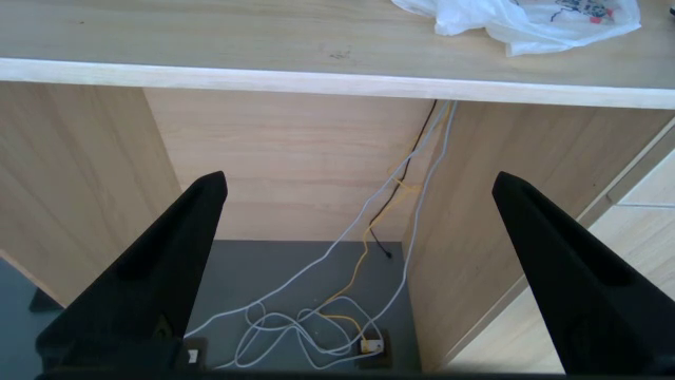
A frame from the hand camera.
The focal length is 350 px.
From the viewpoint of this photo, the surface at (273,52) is 28.1 cm away.
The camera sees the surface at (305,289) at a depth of 114.7 cm.
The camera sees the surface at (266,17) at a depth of 32.3 cm.
